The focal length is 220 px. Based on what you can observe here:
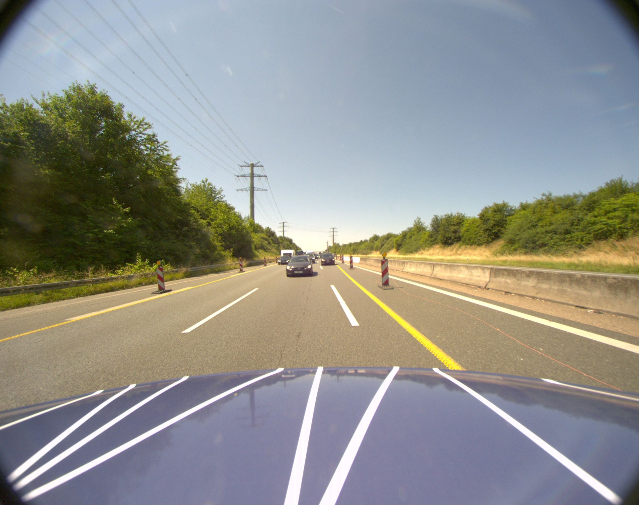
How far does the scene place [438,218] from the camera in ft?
191

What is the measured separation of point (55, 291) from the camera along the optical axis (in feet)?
31.1

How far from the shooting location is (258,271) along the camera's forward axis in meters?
23.7

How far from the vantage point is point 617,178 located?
30.3 m

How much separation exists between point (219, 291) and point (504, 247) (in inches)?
1526

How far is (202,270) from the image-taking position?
20.5m

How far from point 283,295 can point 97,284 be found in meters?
9.92

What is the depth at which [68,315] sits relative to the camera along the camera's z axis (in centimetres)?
716

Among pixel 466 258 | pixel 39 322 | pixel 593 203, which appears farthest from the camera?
pixel 466 258

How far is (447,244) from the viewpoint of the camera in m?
51.3

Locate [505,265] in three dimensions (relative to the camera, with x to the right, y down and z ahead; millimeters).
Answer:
(22245, 1307, 27083)

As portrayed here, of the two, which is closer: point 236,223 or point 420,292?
point 420,292

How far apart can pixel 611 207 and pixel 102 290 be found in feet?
144

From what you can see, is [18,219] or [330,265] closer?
[18,219]

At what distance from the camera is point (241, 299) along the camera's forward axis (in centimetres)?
858

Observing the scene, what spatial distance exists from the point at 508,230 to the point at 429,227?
26.4 m

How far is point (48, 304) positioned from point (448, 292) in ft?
51.8

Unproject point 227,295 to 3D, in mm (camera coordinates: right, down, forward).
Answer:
(-4049, 1772, 9793)

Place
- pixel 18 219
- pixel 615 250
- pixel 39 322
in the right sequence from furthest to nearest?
pixel 615 250
pixel 18 219
pixel 39 322

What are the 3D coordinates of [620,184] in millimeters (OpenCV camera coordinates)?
(38701, -9139, 28948)

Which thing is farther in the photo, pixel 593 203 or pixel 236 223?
pixel 236 223

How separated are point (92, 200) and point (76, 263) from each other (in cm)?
668

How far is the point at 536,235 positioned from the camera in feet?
93.2
